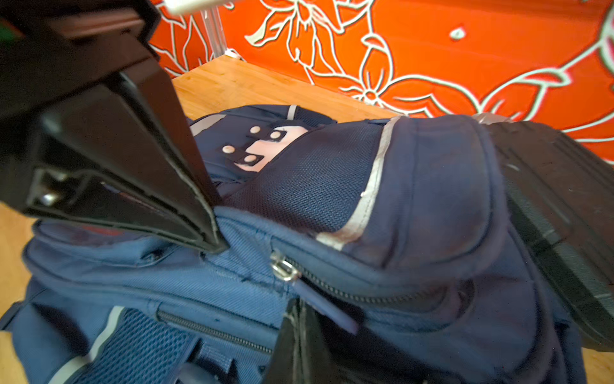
<question>I need to know which of the metal zip slider located at (284, 268) and the black oval hard case located at (548, 206) is farther from the camera.</question>
<answer>The black oval hard case.</answer>
<question>Could you tell me how far apart the black oval hard case located at (548, 206) and the metal zip slider located at (284, 268) really are?</question>
<answer>Roughly 29.8 cm.</answer>
<question>Ranking the spot at pixel (192, 59) and the spot at pixel (140, 41) by distance from the camera, which comes out farther?</question>
<answer>The spot at pixel (192, 59).</answer>
